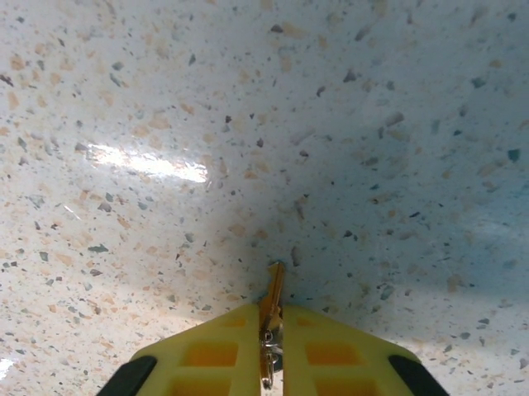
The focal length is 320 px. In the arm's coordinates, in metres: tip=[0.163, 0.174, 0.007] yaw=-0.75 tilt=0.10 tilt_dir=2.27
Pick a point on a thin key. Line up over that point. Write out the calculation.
Thin key: at (272, 300)
Going straight down, the gripper lands at: (270, 318)
Gap right in the image ≈ 0.001 m
Gap up in the image ≈ 0.009 m
Image right, in the arm's axes = (cos(yaw), sin(yaw)) = (cos(-0.75), sin(-0.75)) = (0.732, -0.682)
Image up, in the arm's axes = (-sin(yaw), cos(yaw)) = (0.682, 0.732)
Move = gap right × image right + gap up × image up = 0.001 × (0.732, -0.682) + 0.009 × (0.682, 0.732) = (0.007, 0.006) m
Target = tip + move = (0.163, 0.174) + (0.007, 0.006) = (0.170, 0.180) m
Length of the move = √(0.007² + 0.006²) = 0.009 m
Lined up before moving (within 0.02 m)? 0.009 < 0.02, so yes
